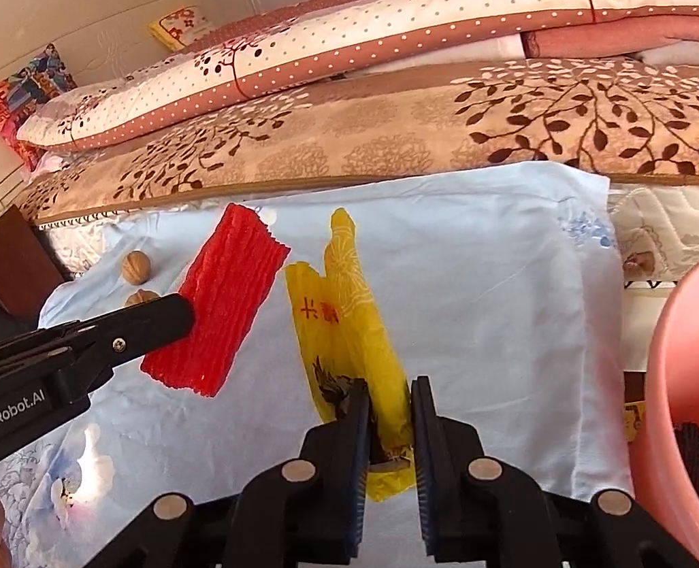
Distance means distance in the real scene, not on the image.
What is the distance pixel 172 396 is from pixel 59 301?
0.784 ft

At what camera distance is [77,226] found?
2.566 feet

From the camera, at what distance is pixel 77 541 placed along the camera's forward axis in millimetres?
188

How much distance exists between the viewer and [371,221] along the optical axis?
337mm

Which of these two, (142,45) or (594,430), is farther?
(142,45)

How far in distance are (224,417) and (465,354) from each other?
0.149 m

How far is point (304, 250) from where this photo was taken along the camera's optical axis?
13.60 inches

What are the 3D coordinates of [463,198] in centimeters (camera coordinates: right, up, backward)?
(8.8, 6.7, -31.5)

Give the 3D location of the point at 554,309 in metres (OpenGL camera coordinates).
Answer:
(0.118, -0.015, -0.222)

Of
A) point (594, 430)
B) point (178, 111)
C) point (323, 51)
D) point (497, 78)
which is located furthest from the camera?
point (178, 111)

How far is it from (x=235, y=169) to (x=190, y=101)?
356 millimetres

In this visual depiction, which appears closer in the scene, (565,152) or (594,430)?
(594,430)

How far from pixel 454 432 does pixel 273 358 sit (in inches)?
7.53

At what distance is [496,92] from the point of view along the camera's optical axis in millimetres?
452

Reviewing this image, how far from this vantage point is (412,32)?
21.45 inches

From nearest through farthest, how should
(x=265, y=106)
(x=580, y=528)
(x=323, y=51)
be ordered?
(x=580, y=528) < (x=323, y=51) < (x=265, y=106)

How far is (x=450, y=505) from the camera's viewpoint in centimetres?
7.0

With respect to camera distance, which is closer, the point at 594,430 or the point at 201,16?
the point at 594,430

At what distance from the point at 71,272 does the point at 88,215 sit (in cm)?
31.7

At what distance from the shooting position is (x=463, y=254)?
28.6 centimetres

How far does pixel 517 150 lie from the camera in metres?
0.390

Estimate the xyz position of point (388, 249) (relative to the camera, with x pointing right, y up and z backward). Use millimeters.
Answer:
(30, 26, -315)

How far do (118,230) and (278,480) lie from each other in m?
0.480
